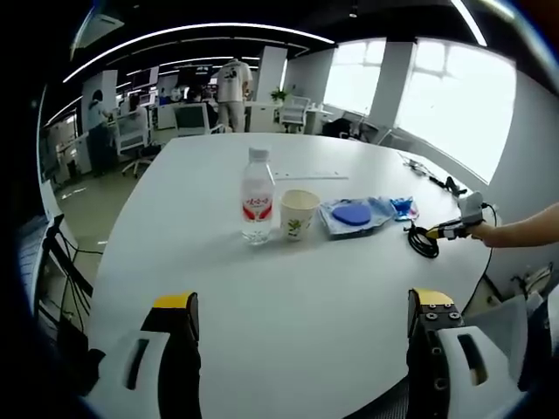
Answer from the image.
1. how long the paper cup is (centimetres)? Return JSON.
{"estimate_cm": 9.6}
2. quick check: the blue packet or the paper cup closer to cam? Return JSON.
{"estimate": "paper cup"}
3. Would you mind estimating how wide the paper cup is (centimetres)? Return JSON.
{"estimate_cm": 6.1}
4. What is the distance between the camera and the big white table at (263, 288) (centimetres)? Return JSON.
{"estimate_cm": 26.4}
